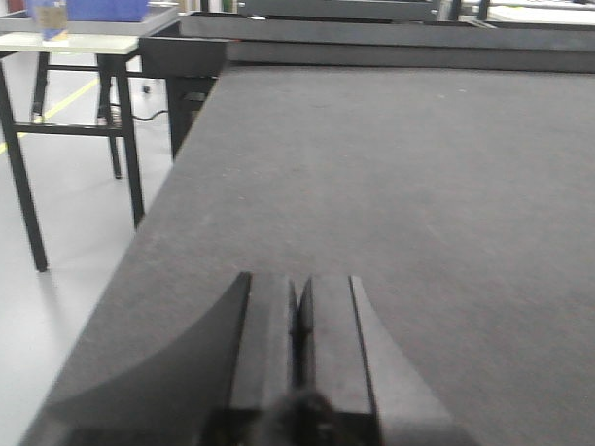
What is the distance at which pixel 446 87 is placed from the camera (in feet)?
3.028

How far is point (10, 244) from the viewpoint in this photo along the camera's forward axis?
2557mm

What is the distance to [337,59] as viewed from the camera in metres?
1.330

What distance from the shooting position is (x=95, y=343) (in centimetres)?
26.8

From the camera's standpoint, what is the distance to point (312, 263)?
1.179 feet

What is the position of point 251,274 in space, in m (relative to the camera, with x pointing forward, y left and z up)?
(0.118, 0.011, -0.013)

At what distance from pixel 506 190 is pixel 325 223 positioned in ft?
0.669

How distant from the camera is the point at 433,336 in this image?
29.6cm

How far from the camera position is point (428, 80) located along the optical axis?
1.031 meters

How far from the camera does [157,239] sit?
1.266 feet

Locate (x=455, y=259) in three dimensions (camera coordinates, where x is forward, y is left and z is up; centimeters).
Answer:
(37.4, -12.2, -2.8)

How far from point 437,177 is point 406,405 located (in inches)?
18.49

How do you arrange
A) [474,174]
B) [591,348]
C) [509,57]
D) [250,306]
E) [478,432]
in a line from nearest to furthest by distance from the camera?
[250,306]
[478,432]
[591,348]
[474,174]
[509,57]

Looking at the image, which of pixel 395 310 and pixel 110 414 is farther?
pixel 395 310

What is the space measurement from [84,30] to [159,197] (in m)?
1.827

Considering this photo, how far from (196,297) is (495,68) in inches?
54.32

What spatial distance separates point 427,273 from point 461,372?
0.316ft

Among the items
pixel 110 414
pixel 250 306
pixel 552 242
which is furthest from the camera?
pixel 552 242

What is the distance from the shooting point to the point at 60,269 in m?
2.359

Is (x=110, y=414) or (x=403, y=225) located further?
(x=403, y=225)

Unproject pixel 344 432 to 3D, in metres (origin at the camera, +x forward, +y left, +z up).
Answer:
(0.072, -0.007, -0.031)

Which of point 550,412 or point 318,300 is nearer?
point 318,300

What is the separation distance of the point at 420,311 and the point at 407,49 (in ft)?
4.090
